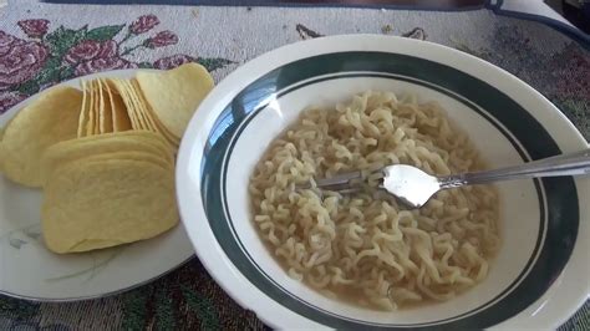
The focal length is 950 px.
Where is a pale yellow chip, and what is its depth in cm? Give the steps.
Position in the image: (107, 204)
Edge pixels: (41, 215), (173, 193)
Size in the image = √((173 − 41)² + (215 − 193)²) = 134 px
Real size ≈ 6.2 cm
Distance from the camera = focal length × real size ÷ size in the image = 950 × 6.2 ÷ 134 = 44.0 cm
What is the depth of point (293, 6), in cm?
59.6
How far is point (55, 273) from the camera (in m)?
0.428
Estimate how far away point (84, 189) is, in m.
0.442
